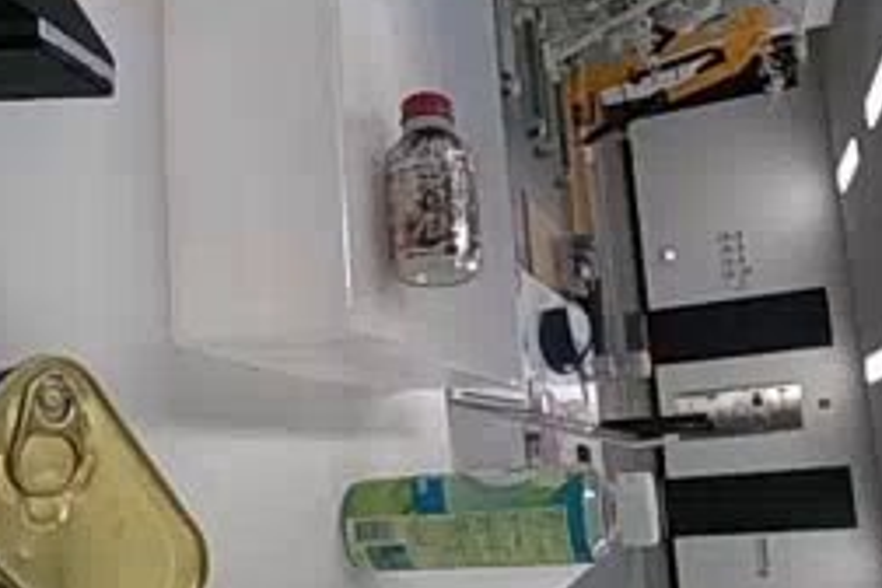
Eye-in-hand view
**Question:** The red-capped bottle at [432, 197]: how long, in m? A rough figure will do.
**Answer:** 0.14

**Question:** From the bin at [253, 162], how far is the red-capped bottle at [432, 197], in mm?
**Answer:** 191

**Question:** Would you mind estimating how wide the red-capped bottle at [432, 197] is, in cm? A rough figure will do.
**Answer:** 6

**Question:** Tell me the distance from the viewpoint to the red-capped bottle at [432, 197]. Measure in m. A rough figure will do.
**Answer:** 0.51

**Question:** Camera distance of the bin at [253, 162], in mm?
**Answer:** 333

